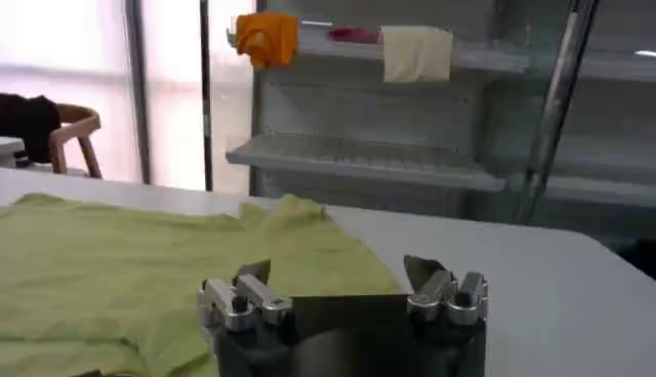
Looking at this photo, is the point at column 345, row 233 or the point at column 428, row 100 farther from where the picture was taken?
The point at column 428, row 100

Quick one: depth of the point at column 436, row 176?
107.3 centimeters

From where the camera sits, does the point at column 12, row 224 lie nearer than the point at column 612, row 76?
Yes

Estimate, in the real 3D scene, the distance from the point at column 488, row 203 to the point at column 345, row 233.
105.6 centimeters

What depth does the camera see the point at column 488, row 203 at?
133.9 centimeters

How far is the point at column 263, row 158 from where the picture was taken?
110.3 centimeters

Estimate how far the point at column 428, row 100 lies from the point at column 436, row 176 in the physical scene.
42.8 centimeters

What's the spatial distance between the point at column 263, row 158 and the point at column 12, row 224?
72.6 centimeters

